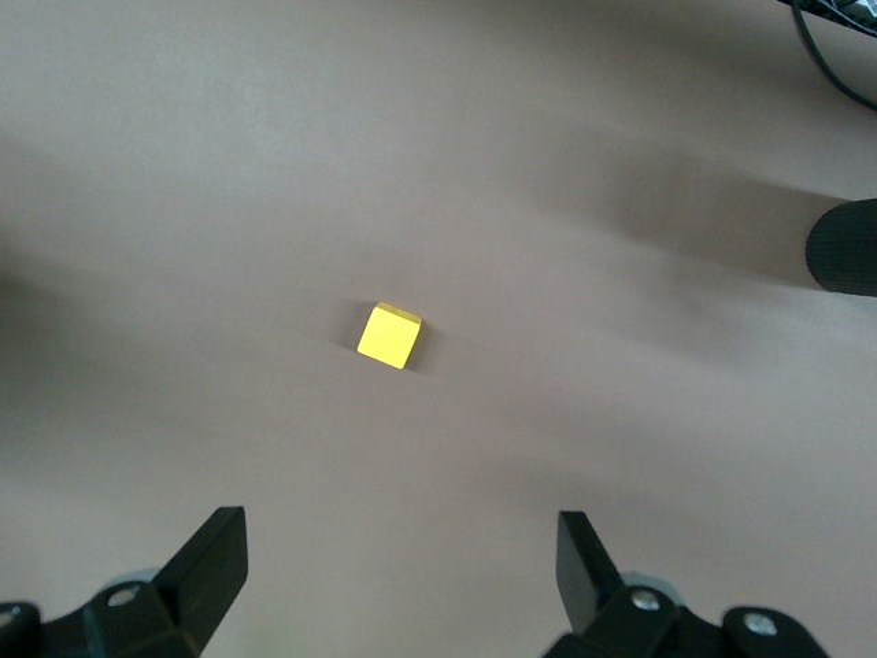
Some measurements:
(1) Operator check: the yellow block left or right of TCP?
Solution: left
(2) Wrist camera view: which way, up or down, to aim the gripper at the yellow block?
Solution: up
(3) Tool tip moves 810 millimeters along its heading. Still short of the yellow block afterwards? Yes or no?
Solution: no
